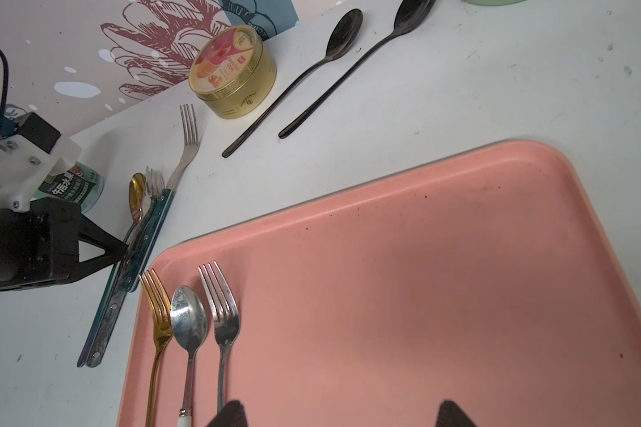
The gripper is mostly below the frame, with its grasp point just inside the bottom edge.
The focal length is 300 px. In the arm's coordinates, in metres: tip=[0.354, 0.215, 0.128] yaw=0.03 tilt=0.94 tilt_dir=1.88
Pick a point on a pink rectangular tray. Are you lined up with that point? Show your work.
Pink rectangular tray: pixel (438, 284)
Going straight down, the gripper lands at: (404, 405)
Error right in the picture: about 0.030 m
Error up in the picture: about 0.072 m
Picture right, in the arm's axes = (cos(yaw), sin(yaw)) = (cos(0.03), sin(0.03)) = (1.000, 0.030)
Picture up, in the arm's axes = (-sin(yaw), cos(yaw)) = (-0.030, 1.000)
Move = error right * picture right + error up * picture up = 0.030 * (1.000, 0.030) + 0.072 * (-0.030, 1.000) = (0.028, 0.073) m
Goal = tip + move = (0.354, 0.215) + (0.028, 0.073) = (0.382, 0.288) m
Distance to move = sqrt(0.028^2 + 0.073^2) = 0.078 m
Lined up (within 0.02 m)? 0.078 >= 0.02, so no
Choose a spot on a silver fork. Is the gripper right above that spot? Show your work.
Silver fork: pixel (221, 299)
Going straight down, the gripper lands at: (404, 405)
Error right in the picture: about -0.158 m
Error up in the picture: about 0.078 m
Picture right, in the arm's axes = (cos(yaw), sin(yaw)) = (cos(0.03), sin(0.03)) = (1.000, 0.030)
Picture up, in the arm's axes = (-sin(yaw), cos(yaw)) = (-0.030, 1.000)
Move = error right * picture right + error up * picture up = -0.158 * (1.000, 0.030) + 0.078 * (-0.030, 1.000) = (-0.160, 0.073) m
Goal = tip + move = (0.354, 0.215) + (-0.160, 0.073) = (0.194, 0.288) m
Distance to move = sqrt((-0.160)^2 + 0.073^2) = 0.176 m
Lined up (within 0.02 m)? 0.176 >= 0.02, so no
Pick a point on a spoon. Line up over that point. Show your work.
Spoon: pixel (349, 26)
Going straight down, the gripper lands at: (404, 405)
Error right in the picture: about -0.028 m
Error up in the picture: about 0.350 m
Picture right, in the arm's axes = (cos(yaw), sin(yaw)) = (cos(0.03), sin(0.03)) = (1.000, 0.030)
Picture up, in the arm's axes = (-sin(yaw), cos(yaw)) = (-0.030, 1.000)
Move = error right * picture right + error up * picture up = -0.028 * (1.000, 0.030) + 0.350 * (-0.030, 1.000) = (-0.038, 0.349) m
Goal = tip + move = (0.354, 0.215) + (-0.038, 0.349) = (0.316, 0.564) m
Distance to move = sqrt((-0.038)^2 + 0.349^2) = 0.351 m
Lined up before the move (within 0.02 m)? 0.351 >= 0.02, so no
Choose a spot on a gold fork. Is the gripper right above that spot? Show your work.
Gold fork: pixel (152, 286)
Going straight down, the gripper lands at: (404, 405)
Error right in the picture: about -0.231 m
Error up in the picture: about 0.093 m
Picture right, in the arm's axes = (cos(yaw), sin(yaw)) = (cos(0.03), sin(0.03)) = (1.000, 0.030)
Picture up, in the arm's axes = (-sin(yaw), cos(yaw)) = (-0.030, 1.000)
Move = error right * picture right + error up * picture up = -0.231 * (1.000, 0.030) + 0.093 * (-0.030, 1.000) = (-0.234, 0.086) m
Goal = tip + move = (0.354, 0.215) + (-0.234, 0.086) = (0.120, 0.301) m
Distance to move = sqrt((-0.234)^2 + 0.086^2) = 0.249 m
Lined up (within 0.02 m)? 0.249 >= 0.02, so no
